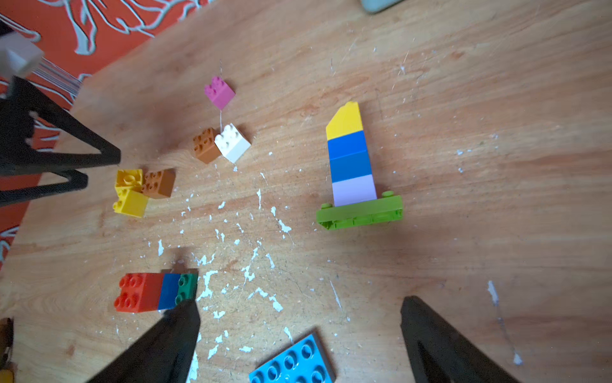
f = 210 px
* **the lime plate at (361, 213) gripper-relative location (inches; use signs: + is right and up and forward):** +1.8, +0.0, +2.9
* **the light blue plate at (294, 363) z-depth (inches):** 6.3
* **tool-frame up/down offset to the light blue plate at (294, 363) (inches; positive means up):** -3.7
